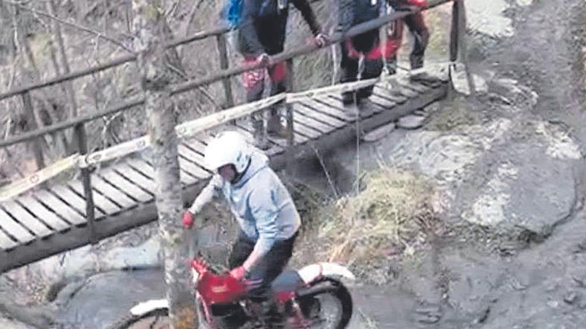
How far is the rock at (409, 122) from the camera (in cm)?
914.1
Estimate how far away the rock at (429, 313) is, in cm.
718.0
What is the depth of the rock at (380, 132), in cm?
898.4
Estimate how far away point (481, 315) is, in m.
7.027
